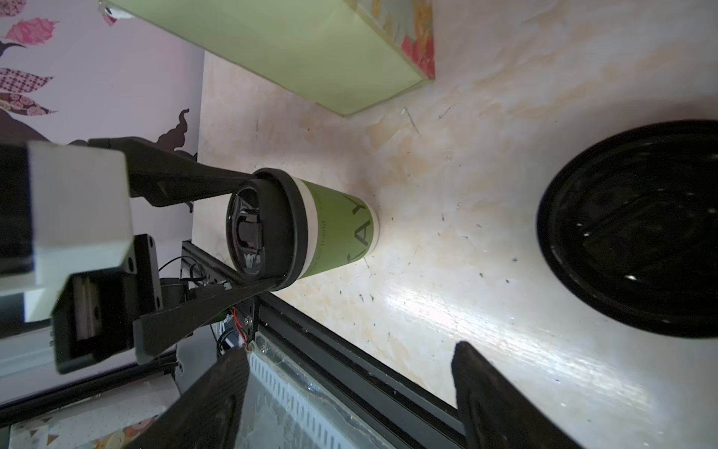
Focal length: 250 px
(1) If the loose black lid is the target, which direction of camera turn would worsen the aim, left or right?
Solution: left
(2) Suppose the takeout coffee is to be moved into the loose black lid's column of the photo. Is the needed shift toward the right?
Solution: yes
